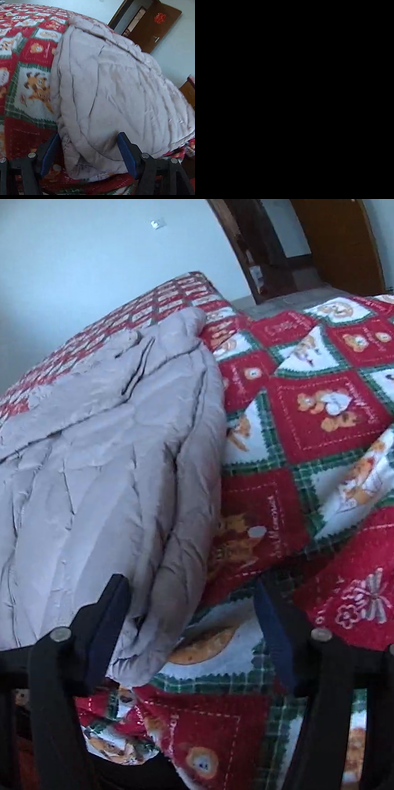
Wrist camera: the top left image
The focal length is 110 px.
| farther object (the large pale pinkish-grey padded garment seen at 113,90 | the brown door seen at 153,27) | The brown door. |
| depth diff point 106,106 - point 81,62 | -0.9 inches. |
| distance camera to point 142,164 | 2.5 inches. |
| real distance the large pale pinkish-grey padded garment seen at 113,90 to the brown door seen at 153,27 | 103.2 inches. |
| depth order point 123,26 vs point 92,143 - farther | Point 123,26. |
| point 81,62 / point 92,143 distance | 4.5 inches. |
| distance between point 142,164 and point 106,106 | 3.2 inches. |
